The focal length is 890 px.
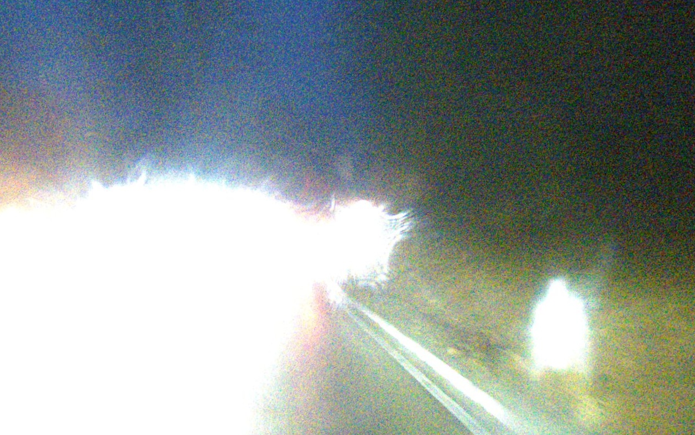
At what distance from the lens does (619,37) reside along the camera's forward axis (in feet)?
55.3

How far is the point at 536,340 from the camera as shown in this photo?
840 centimetres

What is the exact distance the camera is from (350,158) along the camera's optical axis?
3333 centimetres

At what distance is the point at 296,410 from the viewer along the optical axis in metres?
7.75

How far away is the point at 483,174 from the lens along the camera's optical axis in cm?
3017

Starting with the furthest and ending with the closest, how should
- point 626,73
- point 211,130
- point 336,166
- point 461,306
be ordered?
point 211,130 > point 336,166 > point 626,73 > point 461,306

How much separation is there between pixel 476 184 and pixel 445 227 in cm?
192

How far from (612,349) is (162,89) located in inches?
2514

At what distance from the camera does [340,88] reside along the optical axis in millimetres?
33031

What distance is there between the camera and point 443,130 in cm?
3347

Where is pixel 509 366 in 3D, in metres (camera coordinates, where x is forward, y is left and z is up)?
(8.84, -1.58, -1.39)

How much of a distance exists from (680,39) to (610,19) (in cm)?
121

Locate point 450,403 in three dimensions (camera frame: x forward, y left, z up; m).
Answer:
(8.39, -0.96, -1.65)

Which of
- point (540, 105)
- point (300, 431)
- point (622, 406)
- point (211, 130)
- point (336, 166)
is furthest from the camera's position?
point (211, 130)

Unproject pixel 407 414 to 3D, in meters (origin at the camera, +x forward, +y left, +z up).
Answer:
(7.78, -0.52, -1.63)

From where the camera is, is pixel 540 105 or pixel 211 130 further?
pixel 211 130

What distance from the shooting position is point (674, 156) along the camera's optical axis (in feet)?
49.1

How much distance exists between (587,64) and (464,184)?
1194 cm

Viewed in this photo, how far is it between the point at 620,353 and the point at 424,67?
66.6 feet

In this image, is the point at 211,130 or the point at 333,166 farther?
the point at 211,130

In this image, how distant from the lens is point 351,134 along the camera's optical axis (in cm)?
3325

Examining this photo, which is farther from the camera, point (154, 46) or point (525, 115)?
point (154, 46)

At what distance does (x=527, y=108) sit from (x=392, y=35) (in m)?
4.69
